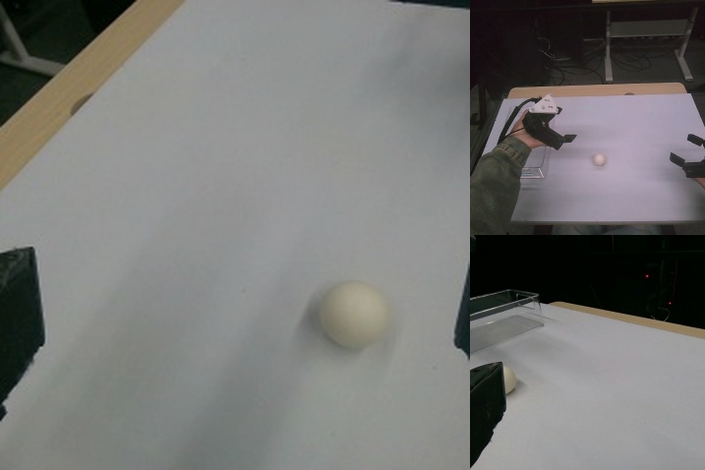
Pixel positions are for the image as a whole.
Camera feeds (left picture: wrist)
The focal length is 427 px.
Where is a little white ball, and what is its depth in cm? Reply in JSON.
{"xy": [353, 316], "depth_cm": 24.0}
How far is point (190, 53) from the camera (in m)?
0.47
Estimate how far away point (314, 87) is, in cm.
40.9
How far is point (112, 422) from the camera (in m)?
0.26
